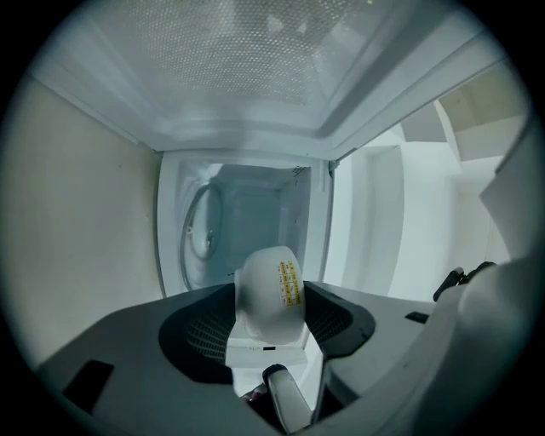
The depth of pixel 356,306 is 0.057 m.
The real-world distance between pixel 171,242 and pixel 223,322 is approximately 0.123 m.
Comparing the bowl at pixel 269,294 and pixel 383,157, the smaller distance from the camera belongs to the bowl at pixel 269,294.
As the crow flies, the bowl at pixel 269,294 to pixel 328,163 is 0.165 m.
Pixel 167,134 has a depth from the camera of 0.095 m.
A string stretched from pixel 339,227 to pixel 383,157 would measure 0.385 m.
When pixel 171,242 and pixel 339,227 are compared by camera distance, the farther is pixel 339,227.
